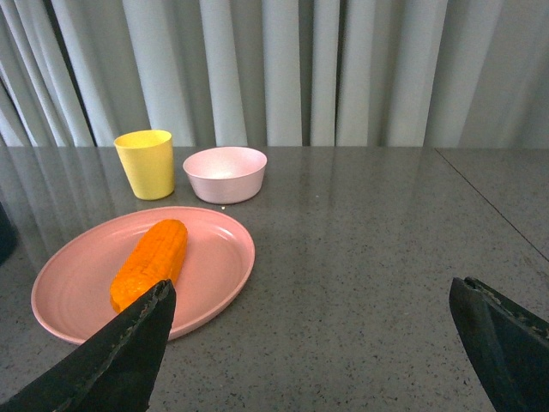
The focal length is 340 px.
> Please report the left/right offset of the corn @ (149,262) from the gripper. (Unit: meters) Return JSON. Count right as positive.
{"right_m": -0.116}
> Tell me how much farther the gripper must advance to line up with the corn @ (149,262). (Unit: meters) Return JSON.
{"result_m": 0.156}
